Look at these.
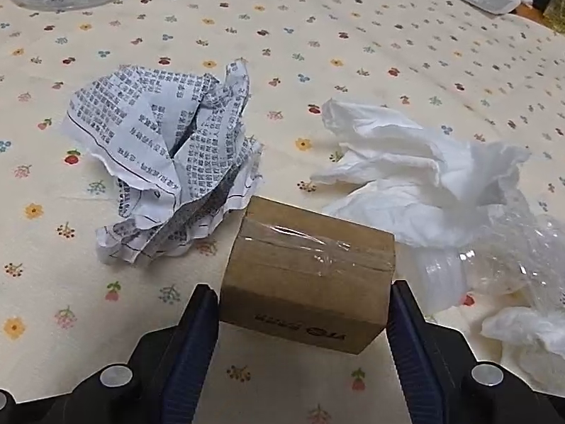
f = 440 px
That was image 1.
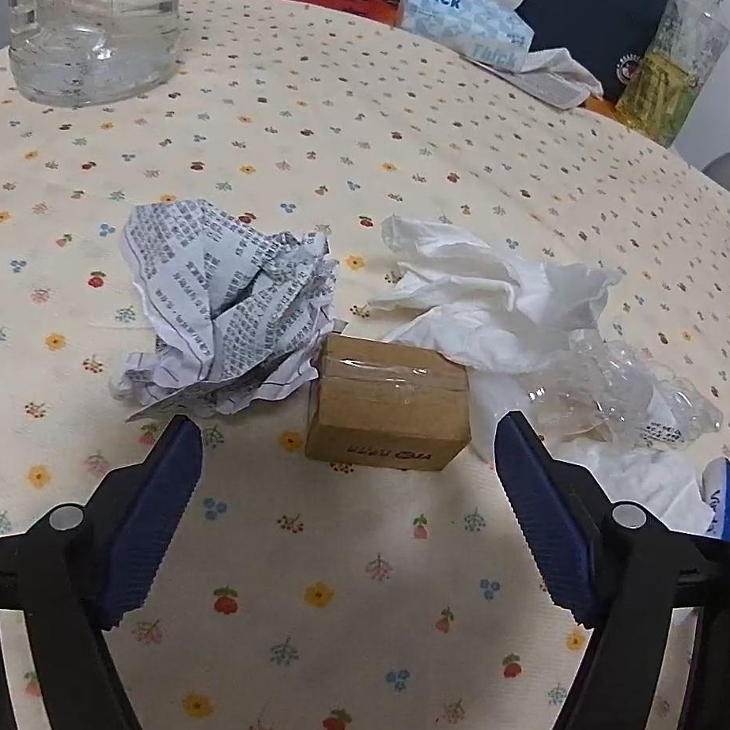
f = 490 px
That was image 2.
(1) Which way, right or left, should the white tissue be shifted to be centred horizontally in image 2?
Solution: Left.
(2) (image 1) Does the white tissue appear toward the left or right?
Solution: Right.
